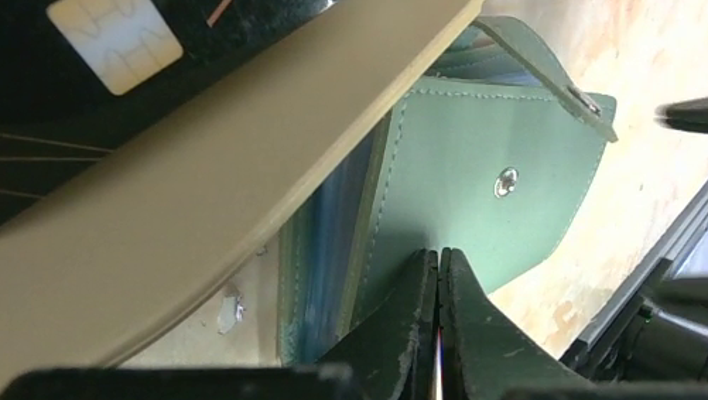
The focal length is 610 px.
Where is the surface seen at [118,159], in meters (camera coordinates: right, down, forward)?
(-0.026, -0.005, 0.073)

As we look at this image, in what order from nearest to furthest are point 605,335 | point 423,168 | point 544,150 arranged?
1. point 423,168
2. point 544,150
3. point 605,335

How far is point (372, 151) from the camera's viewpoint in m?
0.12

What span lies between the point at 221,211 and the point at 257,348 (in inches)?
3.26

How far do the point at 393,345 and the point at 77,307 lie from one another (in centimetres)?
4.3

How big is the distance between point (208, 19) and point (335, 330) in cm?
8.8

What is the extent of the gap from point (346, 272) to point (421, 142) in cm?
3.2

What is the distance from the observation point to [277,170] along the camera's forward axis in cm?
6.7

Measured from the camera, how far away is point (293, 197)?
0.214 ft

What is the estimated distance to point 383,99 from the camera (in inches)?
2.81

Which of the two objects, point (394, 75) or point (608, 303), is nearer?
point (394, 75)

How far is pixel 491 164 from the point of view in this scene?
0.15 meters

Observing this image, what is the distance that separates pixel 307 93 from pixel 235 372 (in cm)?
4.5

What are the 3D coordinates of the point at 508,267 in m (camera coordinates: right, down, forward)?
(0.048, 0.021, 0.185)

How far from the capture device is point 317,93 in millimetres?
73

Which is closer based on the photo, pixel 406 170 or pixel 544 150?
pixel 406 170

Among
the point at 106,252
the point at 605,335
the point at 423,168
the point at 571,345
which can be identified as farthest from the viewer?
the point at 605,335

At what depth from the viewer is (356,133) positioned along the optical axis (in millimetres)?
70

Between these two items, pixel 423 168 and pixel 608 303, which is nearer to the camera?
pixel 423 168

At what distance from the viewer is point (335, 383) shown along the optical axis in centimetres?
3.4

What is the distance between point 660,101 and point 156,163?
339mm

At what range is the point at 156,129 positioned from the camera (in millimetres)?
75

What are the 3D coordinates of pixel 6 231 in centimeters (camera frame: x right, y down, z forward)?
(-3.6, 0.3, 6.9)
